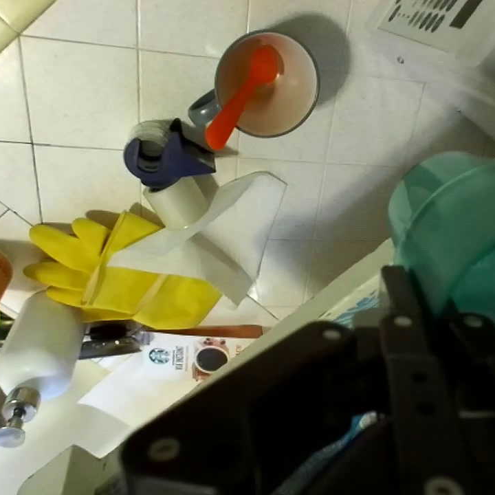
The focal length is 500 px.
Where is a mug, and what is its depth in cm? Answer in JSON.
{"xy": [279, 107], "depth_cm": 51.2}
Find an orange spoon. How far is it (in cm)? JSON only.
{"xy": [264, 57], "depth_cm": 51.5}
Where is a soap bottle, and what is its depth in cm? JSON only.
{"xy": [34, 363], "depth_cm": 51.8}
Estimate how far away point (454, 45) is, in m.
0.367
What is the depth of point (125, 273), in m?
0.591
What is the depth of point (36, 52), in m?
0.497
